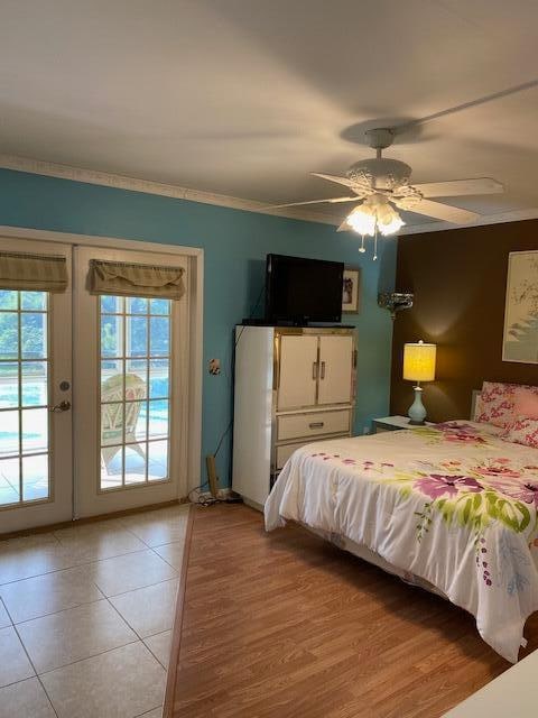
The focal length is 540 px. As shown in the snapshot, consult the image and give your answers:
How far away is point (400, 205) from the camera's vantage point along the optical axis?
267cm

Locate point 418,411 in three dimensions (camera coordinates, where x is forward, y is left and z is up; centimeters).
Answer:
(480, -133, -46)

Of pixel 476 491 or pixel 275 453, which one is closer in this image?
pixel 476 491

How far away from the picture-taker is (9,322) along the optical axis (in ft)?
11.4

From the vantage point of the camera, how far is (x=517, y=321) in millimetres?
4391

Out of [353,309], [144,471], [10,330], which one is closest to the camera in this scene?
[10,330]

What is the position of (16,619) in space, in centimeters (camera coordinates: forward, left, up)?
(262, 123, -127)

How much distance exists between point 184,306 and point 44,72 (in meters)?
2.22

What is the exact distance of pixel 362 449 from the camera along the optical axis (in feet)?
11.5

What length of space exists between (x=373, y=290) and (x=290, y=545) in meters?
2.72

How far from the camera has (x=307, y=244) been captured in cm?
478

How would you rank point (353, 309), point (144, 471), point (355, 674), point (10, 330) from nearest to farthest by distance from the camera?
point (355, 674) < point (10, 330) < point (144, 471) < point (353, 309)

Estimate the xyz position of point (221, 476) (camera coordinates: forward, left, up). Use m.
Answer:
(4.45, 0.39, -0.97)

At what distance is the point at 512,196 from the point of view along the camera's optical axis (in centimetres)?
390

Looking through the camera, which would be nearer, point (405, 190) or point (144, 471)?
point (405, 190)

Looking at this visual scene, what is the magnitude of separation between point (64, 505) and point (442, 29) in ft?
11.6

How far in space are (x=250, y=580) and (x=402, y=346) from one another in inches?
120

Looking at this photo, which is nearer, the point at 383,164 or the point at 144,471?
the point at 383,164

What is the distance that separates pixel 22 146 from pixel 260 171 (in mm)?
1403

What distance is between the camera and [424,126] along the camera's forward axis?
254cm

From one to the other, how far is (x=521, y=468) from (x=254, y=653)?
186 centimetres

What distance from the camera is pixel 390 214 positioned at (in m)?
2.54

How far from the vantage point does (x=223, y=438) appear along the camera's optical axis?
14.6 feet
